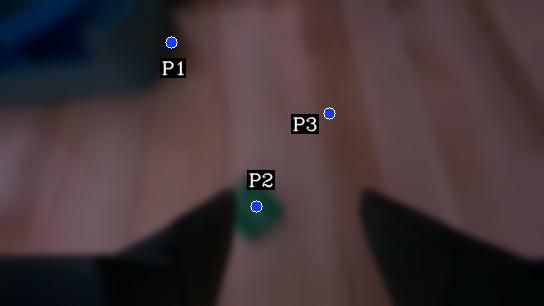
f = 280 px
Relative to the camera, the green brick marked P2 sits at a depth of 168 mm.
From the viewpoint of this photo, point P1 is 254 mm away.
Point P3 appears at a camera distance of 211 mm.
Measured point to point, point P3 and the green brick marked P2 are 94 mm apart.
